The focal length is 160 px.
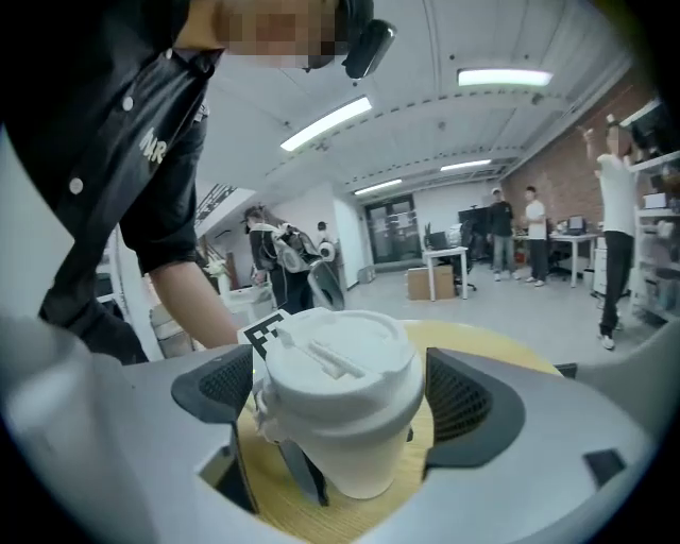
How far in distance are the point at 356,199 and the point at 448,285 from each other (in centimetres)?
402.3

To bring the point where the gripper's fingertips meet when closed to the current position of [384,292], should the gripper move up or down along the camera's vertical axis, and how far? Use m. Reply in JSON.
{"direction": "down", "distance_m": 0.461}

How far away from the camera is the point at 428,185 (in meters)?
4.24

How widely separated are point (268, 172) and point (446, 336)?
3844mm

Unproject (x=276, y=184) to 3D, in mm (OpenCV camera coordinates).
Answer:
(-1478, -2046, 3461)

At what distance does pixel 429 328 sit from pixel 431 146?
155.30 inches

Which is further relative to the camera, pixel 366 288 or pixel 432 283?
pixel 366 288

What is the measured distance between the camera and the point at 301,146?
233.2 centimetres

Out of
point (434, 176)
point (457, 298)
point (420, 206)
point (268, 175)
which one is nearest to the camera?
point (457, 298)

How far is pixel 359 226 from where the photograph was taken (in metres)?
5.15

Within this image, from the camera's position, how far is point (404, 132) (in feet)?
7.22

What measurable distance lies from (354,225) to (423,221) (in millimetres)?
2299

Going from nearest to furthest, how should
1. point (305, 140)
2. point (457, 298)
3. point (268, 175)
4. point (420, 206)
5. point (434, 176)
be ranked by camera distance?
point (305, 140) → point (457, 298) → point (268, 175) → point (434, 176) → point (420, 206)

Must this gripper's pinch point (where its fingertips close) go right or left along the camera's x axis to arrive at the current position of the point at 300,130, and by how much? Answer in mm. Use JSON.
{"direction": "left", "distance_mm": 452}

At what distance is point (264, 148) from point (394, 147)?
246.5 cm

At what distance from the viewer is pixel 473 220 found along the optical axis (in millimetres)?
3967

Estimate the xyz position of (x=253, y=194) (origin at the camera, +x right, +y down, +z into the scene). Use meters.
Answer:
(-2.060, -1.807, 3.431)

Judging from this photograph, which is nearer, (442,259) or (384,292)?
(442,259)

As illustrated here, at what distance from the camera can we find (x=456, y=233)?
3.26 meters

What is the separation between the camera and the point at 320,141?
2.31 meters

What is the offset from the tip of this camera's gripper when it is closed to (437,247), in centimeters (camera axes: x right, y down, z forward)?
(159.4, -41.1, 222.0)

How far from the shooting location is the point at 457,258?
230.1 cm

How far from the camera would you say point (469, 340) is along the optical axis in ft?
0.95

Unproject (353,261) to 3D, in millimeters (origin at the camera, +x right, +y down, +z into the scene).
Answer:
(437, -218, 4665)

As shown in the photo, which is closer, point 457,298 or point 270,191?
point 457,298

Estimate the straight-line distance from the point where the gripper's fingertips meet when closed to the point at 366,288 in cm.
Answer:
411.4

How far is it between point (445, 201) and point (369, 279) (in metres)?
3.54
